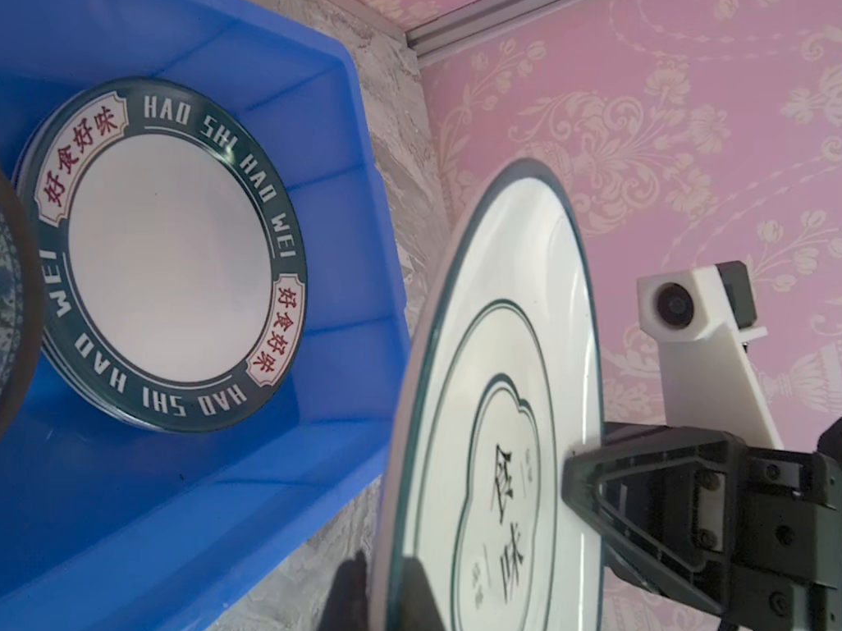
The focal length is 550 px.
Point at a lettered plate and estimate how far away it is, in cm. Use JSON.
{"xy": [175, 274], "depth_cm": 30.9}
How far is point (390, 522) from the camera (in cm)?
8.3
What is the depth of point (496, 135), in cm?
73.8
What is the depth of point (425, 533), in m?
0.111
